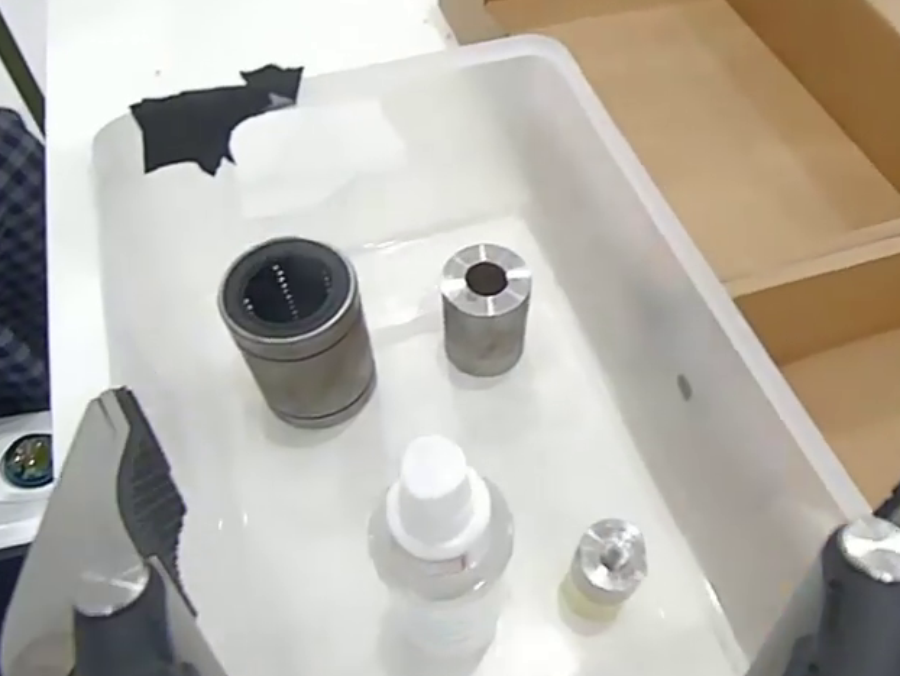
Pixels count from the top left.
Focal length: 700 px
If this photo were rotated 180 degrees, would the dark linear bearing end up right of centre? Yes
Tearing strips off a print of this image starting at its top, which of the dark linear bearing or the white-capped bottle @ (437, 556) is torn away first? The dark linear bearing
Suppose a leash fixed at the camera lets a toy go as far as the steel cylinder @ (485, 310) at most. Could the toy get to the white-capped bottle @ (437, 556)? Yes
Gust hitting the dark linear bearing on its outward-facing side: would it move right or left in the photo? Right
